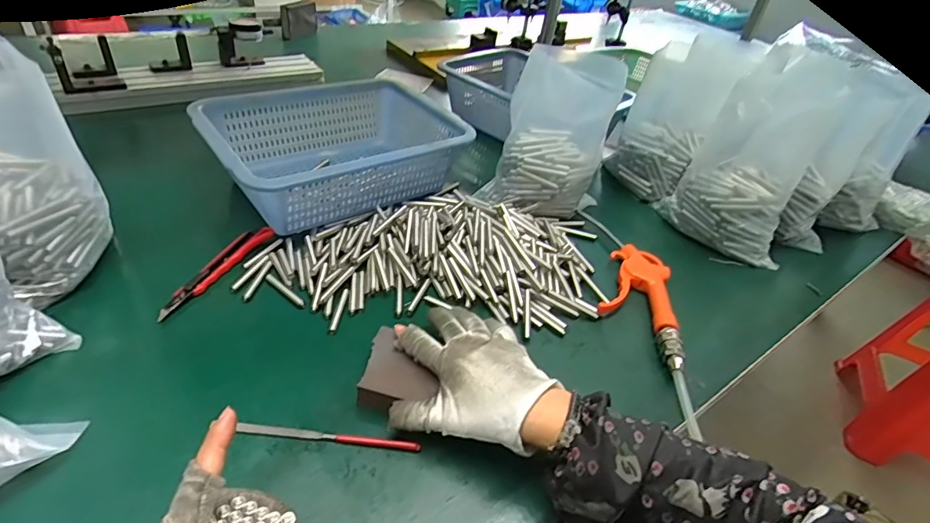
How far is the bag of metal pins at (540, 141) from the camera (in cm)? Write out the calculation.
Edges: (588, 52), (536, 214)
Physical size ≈ 21.8 cm
Size in pixels = sqrt((588 - 536)^2 + (214 - 52)^2) = 170 px
Focal length ≈ 480 px
Distance from the camera = focal length * physical size / size in pixels = 480 * 21.8 / 170 = 61.6 cm
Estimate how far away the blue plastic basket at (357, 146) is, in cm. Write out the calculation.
Edges: (215, 157), (473, 128)
Physical size ≈ 34.8 cm
Size in pixels = sqrt((473 - 215)^2 + (157 - 128)^2) = 260 px
Distance from the camera = focal length * physical size / size in pixels = 480 * 34.8 / 260 = 64.2 cm
